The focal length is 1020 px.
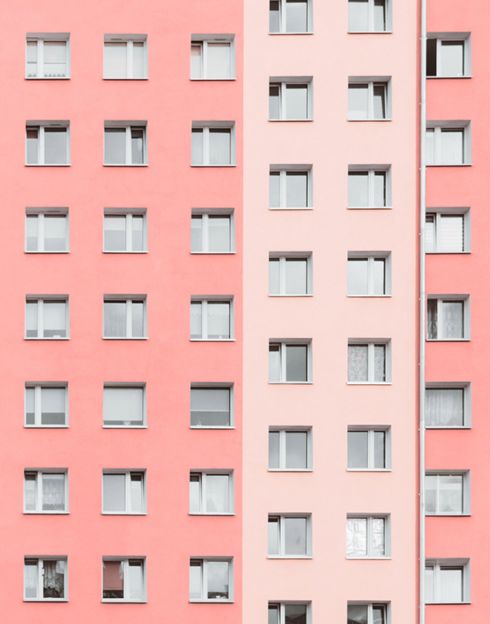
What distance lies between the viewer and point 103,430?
3288 cm

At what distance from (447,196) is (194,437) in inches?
449

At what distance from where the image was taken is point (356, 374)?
33.6 m

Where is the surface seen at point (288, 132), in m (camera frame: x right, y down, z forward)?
(1.46, -5.95, 33.88)

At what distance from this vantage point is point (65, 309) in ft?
111

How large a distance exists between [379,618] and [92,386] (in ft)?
38.7

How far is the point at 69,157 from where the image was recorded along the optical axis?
33.9 meters

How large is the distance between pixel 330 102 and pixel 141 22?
686 centimetres

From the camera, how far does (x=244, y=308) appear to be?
110 ft

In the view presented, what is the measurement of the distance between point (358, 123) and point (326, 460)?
11145 millimetres

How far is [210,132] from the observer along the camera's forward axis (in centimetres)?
3441

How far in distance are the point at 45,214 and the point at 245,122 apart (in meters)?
7.33

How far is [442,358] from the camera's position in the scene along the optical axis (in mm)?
33125

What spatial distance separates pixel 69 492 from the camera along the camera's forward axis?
3259cm

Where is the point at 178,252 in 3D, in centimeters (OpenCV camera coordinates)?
(-217, -194, 3350)

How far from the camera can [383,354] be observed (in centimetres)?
3378

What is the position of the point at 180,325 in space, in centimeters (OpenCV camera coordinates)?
(-211, 45, 3331)

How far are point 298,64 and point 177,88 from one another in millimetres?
4078
